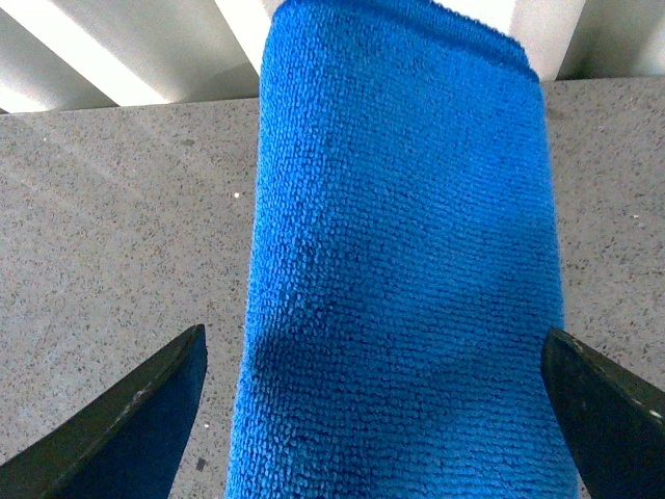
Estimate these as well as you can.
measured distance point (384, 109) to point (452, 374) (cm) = 7.6
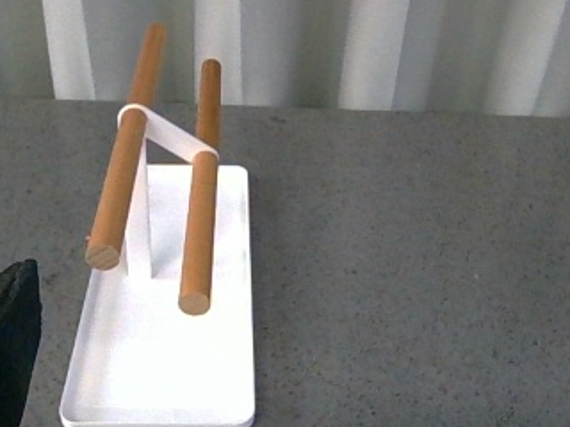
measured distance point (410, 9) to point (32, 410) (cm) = 45.7
